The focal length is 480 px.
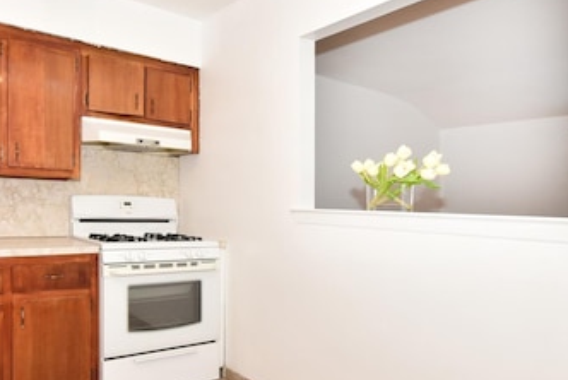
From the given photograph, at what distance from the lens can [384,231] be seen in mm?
2352

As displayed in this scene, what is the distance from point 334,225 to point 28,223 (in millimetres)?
2087

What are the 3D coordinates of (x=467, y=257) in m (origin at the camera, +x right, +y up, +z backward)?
(0.72, -0.27, -2.04)

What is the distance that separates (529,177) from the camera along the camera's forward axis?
3751mm

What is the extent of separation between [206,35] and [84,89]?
104 centimetres

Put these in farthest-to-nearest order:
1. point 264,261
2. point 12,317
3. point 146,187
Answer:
point 146,187 > point 264,261 > point 12,317

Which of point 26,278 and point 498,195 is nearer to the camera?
point 26,278

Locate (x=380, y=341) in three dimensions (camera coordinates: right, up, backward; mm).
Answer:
(441, -723, -2348)

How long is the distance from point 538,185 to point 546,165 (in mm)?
154

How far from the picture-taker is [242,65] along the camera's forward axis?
3.24 metres

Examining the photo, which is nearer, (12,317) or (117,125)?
(12,317)

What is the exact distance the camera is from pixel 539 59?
10.3 feet

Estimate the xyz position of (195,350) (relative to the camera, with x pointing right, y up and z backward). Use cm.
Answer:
(-60, -106, -309)

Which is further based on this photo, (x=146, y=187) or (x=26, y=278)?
(x=146, y=187)

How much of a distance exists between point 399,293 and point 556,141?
204cm

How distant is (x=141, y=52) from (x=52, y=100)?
74 centimetres

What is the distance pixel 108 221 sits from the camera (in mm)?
3376

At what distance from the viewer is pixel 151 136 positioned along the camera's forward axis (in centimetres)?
333

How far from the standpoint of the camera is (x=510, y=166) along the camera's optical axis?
3857 millimetres

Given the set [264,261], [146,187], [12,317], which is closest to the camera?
[12,317]

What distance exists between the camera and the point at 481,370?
1988 mm

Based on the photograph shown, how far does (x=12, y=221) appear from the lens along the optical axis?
3.02 meters

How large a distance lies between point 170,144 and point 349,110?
4.97 feet
